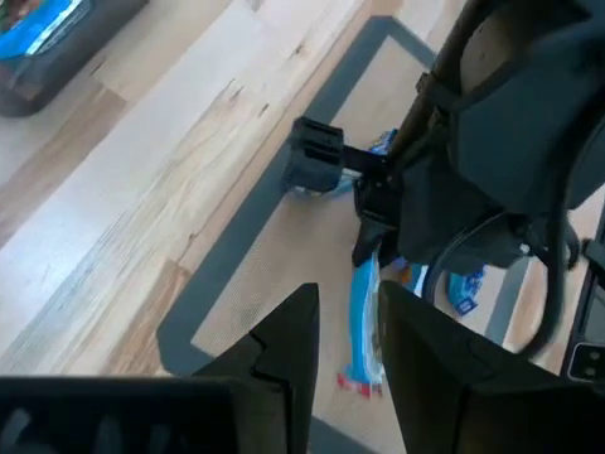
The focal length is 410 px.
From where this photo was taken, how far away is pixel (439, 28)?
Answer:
47.6cm.
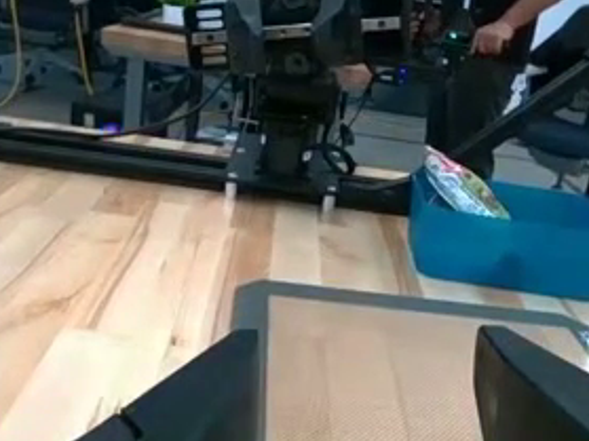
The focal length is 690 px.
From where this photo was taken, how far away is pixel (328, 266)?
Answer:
60.6cm.
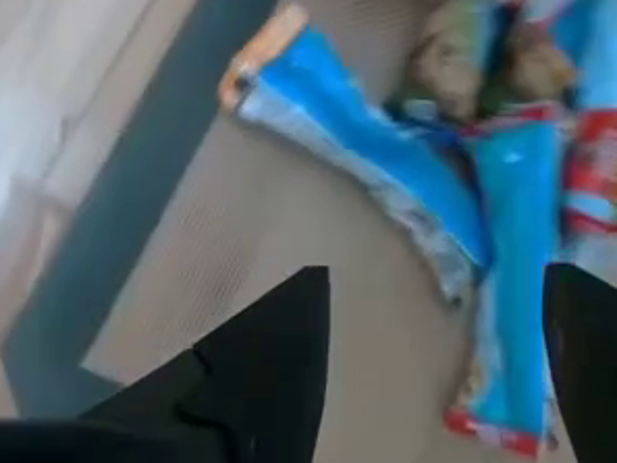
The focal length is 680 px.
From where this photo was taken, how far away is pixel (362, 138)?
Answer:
23.0cm.
